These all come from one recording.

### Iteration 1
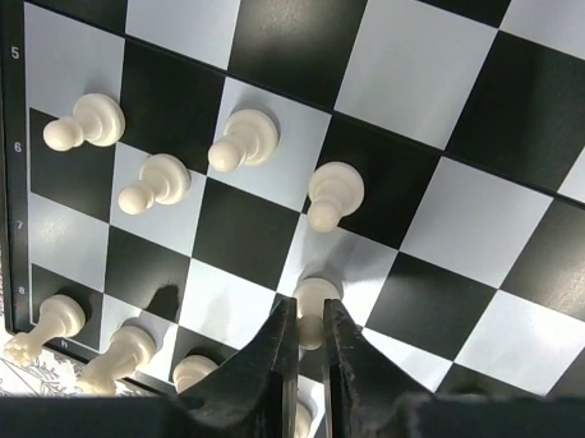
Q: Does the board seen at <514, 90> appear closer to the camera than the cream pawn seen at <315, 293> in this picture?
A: yes

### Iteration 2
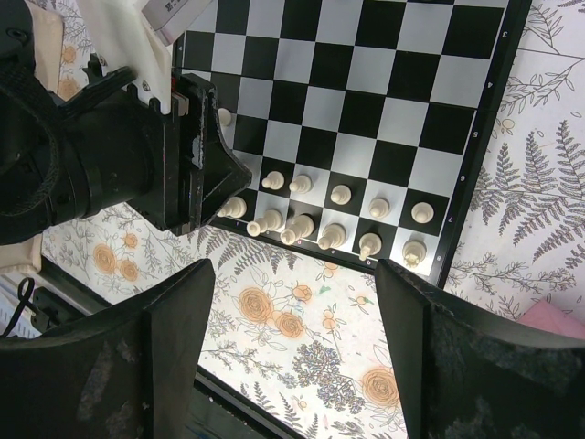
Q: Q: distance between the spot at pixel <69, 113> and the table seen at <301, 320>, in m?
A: 0.264
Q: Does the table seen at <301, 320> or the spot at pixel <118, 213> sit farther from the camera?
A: spot at pixel <118, 213>
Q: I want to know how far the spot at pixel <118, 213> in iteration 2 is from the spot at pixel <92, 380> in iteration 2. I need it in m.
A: 0.401
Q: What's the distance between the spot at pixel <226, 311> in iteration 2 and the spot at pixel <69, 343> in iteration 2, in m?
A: 0.339
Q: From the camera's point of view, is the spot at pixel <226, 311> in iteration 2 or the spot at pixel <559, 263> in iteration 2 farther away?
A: spot at pixel <226, 311> in iteration 2
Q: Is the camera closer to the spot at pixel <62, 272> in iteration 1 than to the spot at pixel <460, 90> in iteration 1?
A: no
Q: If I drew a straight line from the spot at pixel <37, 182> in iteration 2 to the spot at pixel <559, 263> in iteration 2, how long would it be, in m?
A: 0.332
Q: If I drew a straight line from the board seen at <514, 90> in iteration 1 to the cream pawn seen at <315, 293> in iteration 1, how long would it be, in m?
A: 0.080
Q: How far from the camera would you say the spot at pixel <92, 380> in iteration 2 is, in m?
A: 0.063
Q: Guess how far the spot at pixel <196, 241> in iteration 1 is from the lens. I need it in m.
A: 0.169
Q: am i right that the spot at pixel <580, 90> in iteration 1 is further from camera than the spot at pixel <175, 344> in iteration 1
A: no
